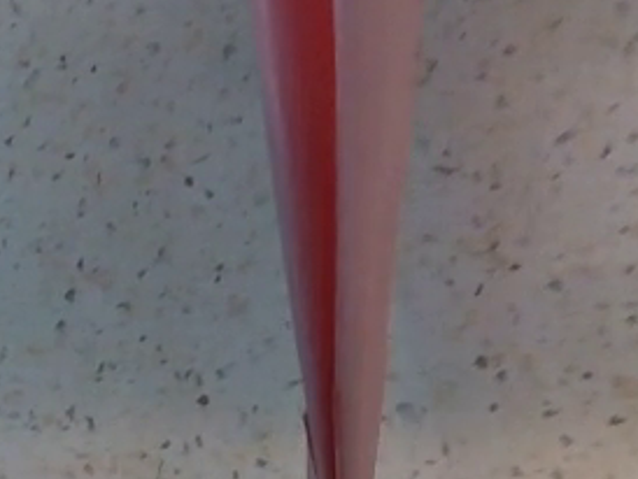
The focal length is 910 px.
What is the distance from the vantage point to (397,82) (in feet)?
0.586

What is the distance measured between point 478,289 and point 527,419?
0.026 meters

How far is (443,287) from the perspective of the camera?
0.174 m

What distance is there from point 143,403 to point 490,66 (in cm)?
9.9

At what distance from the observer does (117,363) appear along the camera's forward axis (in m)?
0.193

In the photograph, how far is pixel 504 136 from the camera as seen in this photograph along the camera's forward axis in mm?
173

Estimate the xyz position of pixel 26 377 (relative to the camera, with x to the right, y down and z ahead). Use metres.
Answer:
(-0.064, 0.030, 0.199)

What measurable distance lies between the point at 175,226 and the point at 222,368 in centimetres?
3.1

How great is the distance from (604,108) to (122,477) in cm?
12.2

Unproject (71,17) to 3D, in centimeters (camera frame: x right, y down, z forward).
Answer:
(-5.6, -5.0, 20.4)

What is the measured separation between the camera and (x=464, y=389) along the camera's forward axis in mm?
171

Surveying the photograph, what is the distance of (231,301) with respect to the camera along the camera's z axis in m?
0.187

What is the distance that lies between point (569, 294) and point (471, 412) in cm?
2.9

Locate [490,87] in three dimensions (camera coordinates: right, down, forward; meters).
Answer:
(0.033, -0.029, 0.175)

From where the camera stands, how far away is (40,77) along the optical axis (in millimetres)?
205

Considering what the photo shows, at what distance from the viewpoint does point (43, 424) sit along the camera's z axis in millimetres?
197

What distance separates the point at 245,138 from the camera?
0.189 metres
